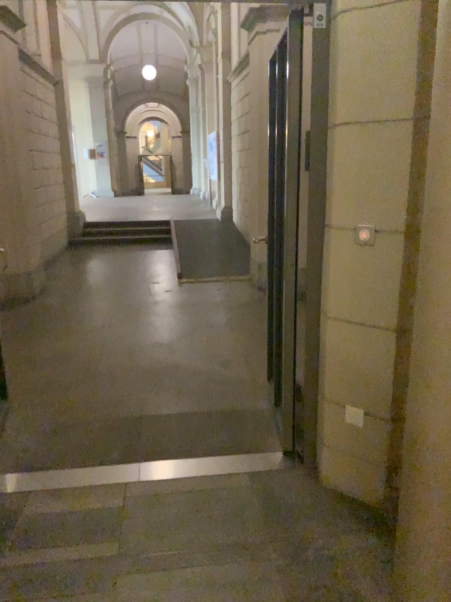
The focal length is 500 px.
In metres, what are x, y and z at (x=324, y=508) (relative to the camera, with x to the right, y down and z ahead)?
(0.45, 0.95, 2.24)

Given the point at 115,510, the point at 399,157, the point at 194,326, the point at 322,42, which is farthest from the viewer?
the point at 194,326

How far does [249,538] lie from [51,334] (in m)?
3.11

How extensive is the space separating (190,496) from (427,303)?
1.45 meters

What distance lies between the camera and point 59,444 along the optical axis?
2779 mm

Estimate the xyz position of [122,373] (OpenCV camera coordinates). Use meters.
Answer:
(-0.76, 0.59, 3.74)

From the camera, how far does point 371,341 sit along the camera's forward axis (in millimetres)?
2098

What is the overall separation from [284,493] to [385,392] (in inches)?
27.5

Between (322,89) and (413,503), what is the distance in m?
1.59

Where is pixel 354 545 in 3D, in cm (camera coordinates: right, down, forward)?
(53, 101, 202)

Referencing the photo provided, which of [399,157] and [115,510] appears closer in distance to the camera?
[399,157]

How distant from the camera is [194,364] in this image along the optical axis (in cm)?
392

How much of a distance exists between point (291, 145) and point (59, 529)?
1959mm

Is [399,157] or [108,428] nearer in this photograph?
[399,157]

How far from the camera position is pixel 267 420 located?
3.01 m

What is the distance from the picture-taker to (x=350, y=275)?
2.10 metres

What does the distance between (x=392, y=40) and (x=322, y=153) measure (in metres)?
0.48

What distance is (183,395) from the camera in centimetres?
339

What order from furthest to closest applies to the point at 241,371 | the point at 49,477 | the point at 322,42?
the point at 241,371
the point at 49,477
the point at 322,42

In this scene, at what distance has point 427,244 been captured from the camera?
5.52 ft

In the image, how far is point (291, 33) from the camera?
2.17 m

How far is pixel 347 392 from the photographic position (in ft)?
7.29

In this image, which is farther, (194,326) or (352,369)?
(194,326)
